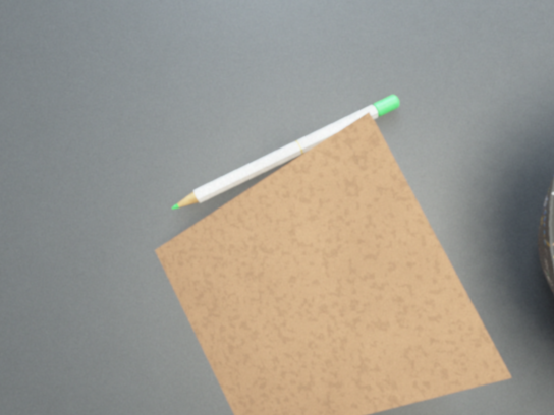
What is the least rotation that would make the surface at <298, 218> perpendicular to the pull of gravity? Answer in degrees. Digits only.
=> 39
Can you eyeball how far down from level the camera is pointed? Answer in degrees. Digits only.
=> 83
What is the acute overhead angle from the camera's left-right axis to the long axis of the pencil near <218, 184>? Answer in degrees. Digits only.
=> 26
